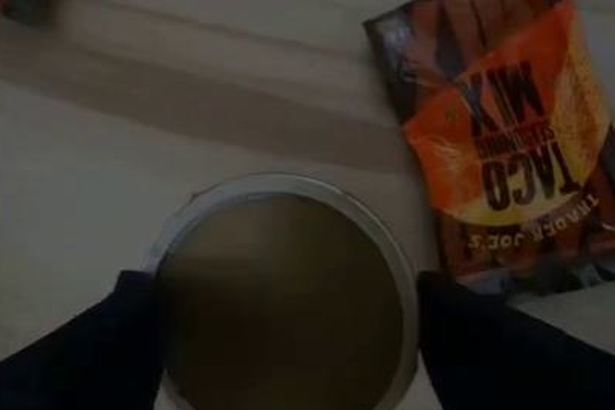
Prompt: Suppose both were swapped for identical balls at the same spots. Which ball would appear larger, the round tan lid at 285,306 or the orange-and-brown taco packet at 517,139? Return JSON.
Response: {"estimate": "the round tan lid"}

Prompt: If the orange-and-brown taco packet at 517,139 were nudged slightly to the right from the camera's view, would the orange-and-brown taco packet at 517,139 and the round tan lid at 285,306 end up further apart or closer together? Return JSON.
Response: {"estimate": "further apart"}

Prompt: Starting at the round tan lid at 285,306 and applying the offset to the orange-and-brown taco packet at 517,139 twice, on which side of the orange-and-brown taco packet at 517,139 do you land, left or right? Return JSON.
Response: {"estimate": "right"}

